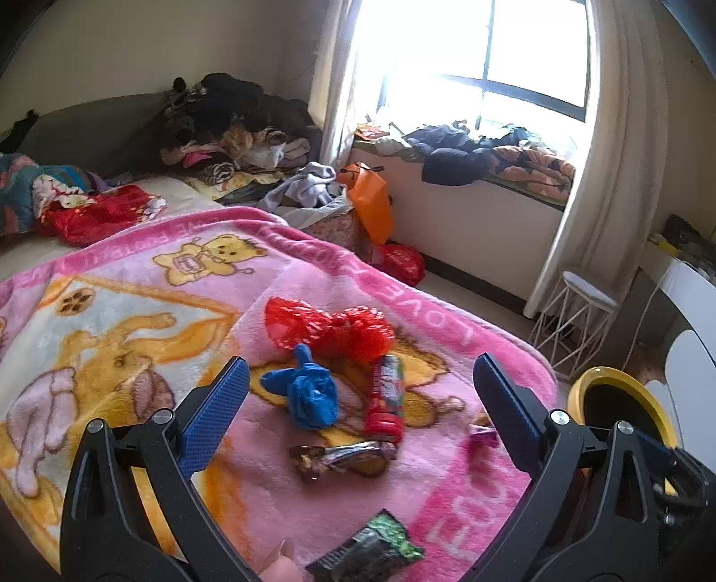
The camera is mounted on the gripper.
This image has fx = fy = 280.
Q: Work out how far the brown wrapper at column 345, row 457 is from the camera's viewpoint. (Unit: cm) Round it. Just the number.
A: 18
Q: Could you figure out which of the red candy tube at column 386, row 399 and pixel column 369, row 175 is farther away?
A: pixel column 369, row 175
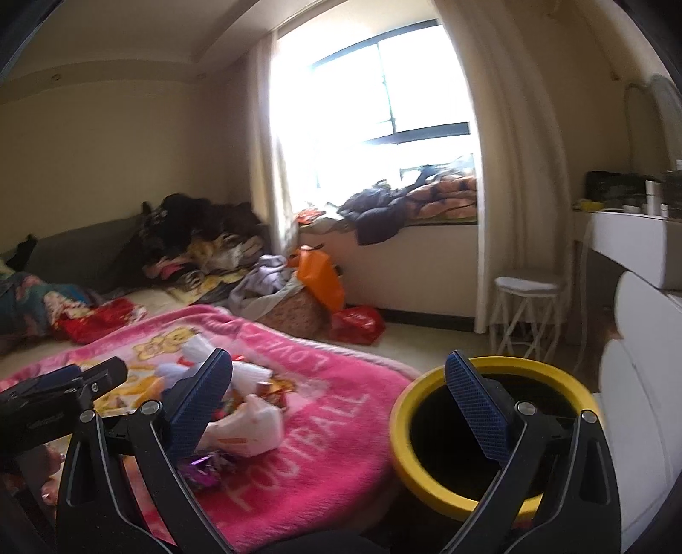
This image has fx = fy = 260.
Q: Work out how far pixel column 494, row 247 is from the camera's viewpoint. (Unit: cm) Round it. Just the number.
A: 107
Q: Could you figure out which of the white stool at column 529, row 311 and pixel column 420, row 352 is farther away?
A: pixel column 420, row 352
